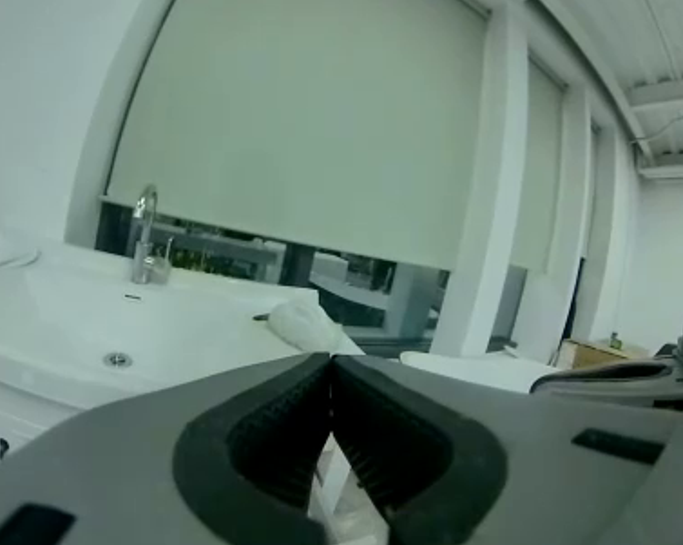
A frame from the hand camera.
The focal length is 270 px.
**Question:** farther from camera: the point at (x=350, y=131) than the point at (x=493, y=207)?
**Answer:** No.

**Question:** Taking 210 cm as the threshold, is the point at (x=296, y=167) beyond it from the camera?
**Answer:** No.

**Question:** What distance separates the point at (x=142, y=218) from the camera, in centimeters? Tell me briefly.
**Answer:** Looks like 48.7 cm.

